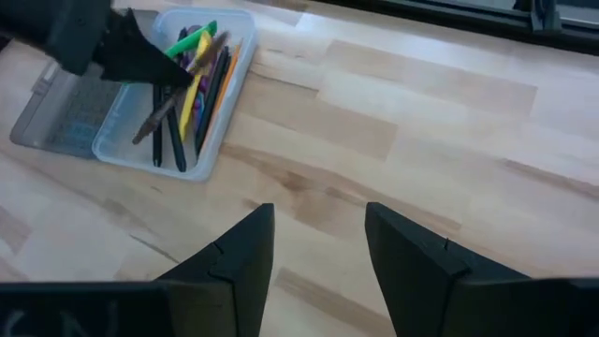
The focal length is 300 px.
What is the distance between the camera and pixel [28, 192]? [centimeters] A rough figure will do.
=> Around 37 cm
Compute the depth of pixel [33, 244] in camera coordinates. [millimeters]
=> Around 343 mm
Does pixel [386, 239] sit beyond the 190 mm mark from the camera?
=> No
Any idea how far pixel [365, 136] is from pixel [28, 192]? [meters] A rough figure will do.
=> Around 0.41 m
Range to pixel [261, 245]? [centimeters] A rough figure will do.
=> Around 8 cm
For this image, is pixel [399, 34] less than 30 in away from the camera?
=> Yes
